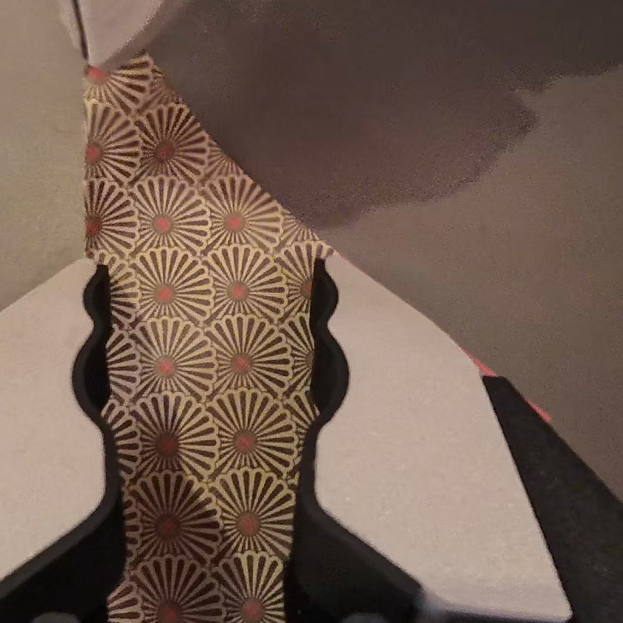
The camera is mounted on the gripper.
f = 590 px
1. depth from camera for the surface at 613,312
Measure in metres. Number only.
0.156
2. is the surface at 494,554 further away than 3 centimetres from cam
yes
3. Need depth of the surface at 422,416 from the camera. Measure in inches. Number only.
3.5
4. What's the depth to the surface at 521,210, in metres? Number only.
0.159
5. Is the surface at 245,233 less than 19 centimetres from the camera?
yes
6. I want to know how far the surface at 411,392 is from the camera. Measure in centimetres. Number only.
9.2
